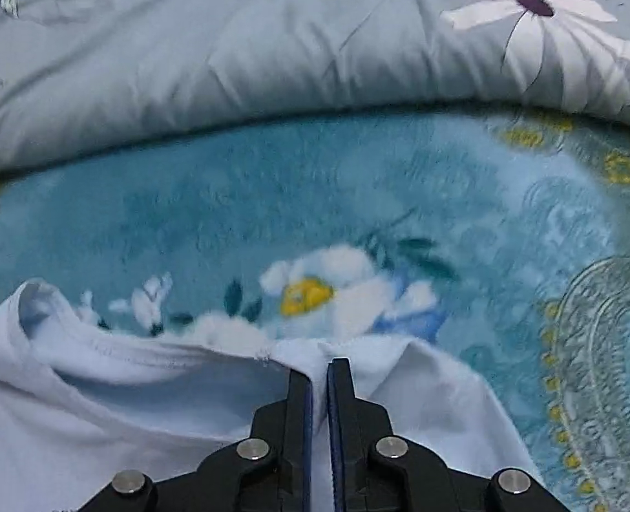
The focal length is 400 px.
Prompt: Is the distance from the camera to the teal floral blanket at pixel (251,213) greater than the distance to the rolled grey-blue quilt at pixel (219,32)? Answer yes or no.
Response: No

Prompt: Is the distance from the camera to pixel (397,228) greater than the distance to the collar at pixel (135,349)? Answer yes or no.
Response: Yes

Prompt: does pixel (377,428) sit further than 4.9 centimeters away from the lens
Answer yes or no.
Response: Yes

